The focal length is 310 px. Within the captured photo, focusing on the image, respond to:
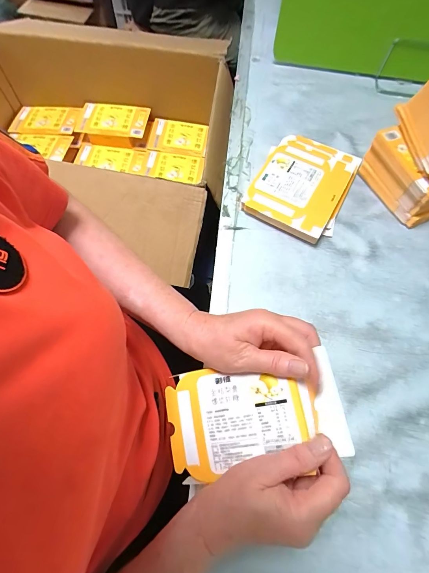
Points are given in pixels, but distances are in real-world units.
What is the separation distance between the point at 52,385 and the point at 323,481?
219 mm

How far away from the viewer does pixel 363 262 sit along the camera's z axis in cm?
49.2

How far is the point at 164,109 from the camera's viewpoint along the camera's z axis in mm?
866

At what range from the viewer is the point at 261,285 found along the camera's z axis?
0.473 metres

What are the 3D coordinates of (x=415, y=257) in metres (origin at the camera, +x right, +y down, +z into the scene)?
(0.322, -0.046, 0.494)

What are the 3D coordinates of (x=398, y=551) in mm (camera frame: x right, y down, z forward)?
(203, 291, 340)

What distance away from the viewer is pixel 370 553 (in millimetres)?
339

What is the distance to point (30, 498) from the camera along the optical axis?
155mm

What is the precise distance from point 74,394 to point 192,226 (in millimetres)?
376

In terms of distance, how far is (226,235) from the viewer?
507 millimetres

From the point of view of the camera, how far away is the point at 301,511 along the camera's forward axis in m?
0.234

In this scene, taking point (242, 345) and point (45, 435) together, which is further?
point (242, 345)

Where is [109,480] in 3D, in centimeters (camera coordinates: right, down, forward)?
(-7.6, 14.0, 22.2)

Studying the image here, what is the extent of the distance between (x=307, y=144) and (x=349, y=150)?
0.303ft

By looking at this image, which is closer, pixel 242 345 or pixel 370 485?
pixel 242 345

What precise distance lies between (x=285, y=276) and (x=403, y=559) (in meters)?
0.357

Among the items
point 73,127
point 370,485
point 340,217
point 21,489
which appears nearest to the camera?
point 21,489

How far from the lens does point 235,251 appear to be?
1.649 ft

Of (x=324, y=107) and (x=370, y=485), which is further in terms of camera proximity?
(x=324, y=107)

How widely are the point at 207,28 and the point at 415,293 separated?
3.107ft

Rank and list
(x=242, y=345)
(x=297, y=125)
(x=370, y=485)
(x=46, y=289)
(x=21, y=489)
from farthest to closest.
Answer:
(x=297, y=125) > (x=370, y=485) > (x=242, y=345) > (x=46, y=289) > (x=21, y=489)

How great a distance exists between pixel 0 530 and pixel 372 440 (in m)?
0.395

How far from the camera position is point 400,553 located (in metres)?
0.339
